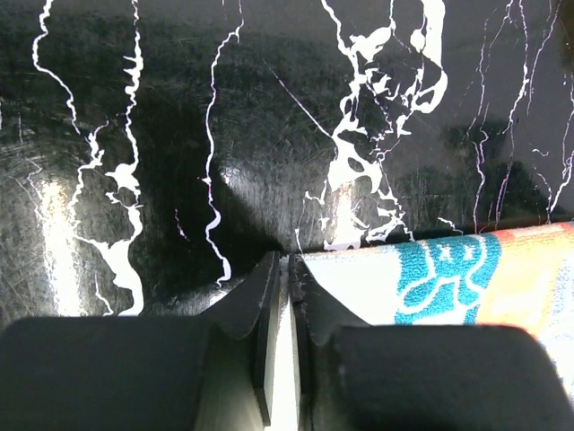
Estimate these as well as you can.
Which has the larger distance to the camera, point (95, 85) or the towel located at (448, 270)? The towel located at (448, 270)
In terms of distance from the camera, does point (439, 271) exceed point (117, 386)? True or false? True
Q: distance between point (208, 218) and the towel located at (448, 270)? 120 millimetres
